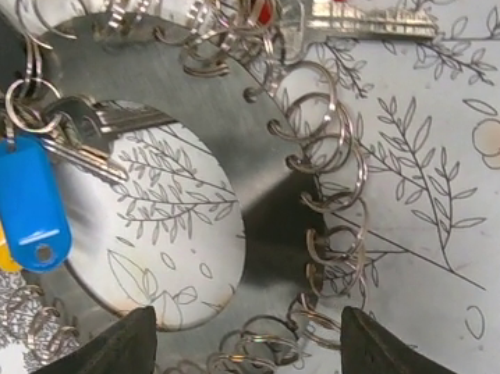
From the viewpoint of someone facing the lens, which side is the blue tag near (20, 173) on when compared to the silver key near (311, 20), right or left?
right
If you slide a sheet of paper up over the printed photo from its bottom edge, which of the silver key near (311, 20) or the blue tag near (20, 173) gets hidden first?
the blue tag
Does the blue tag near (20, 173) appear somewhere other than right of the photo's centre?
yes
